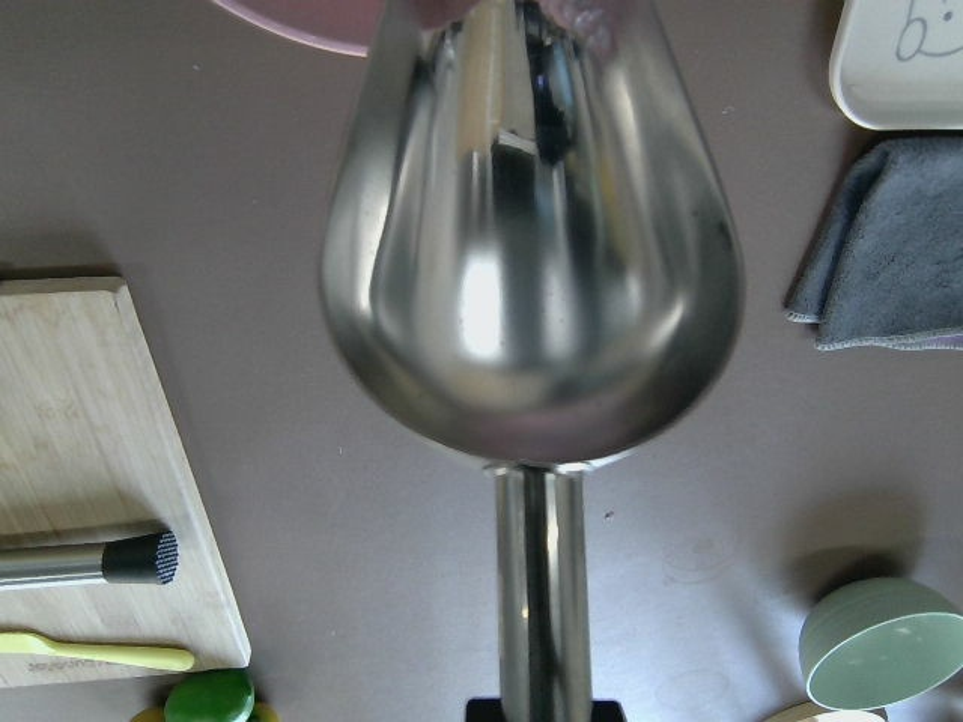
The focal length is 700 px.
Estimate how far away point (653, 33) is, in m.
0.12
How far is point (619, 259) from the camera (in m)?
0.12
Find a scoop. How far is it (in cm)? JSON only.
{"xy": [530, 263], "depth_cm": 11.3}
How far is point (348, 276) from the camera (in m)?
0.13
